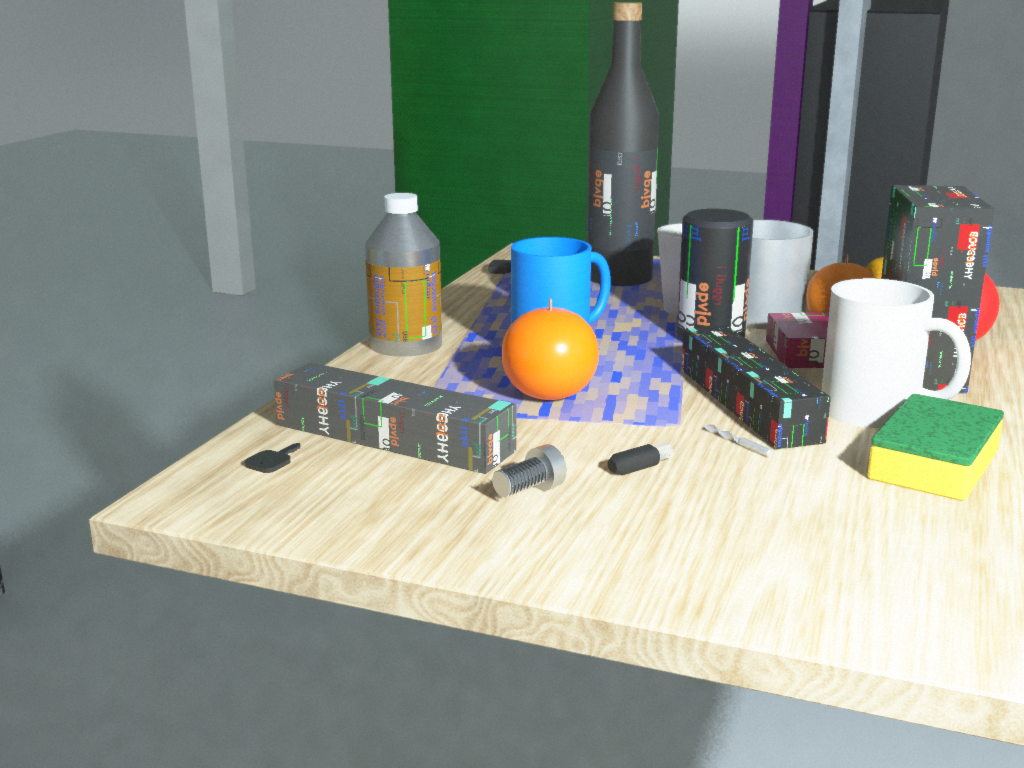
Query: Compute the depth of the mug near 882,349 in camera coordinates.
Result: 0.910 m.
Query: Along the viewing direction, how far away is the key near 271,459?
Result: 0.871 m.
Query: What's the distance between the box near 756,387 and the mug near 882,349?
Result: 0.102 m.
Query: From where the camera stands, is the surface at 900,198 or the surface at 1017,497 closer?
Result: The surface at 1017,497.
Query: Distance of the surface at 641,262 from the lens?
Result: 1.309 m.
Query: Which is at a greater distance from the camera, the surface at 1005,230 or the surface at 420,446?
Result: The surface at 1005,230.
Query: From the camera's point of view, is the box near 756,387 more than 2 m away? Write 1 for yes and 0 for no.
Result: 0
